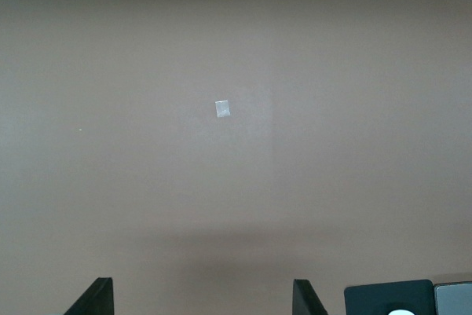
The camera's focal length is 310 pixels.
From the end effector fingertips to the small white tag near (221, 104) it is 0.450 metres.
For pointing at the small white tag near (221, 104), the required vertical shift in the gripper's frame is up.
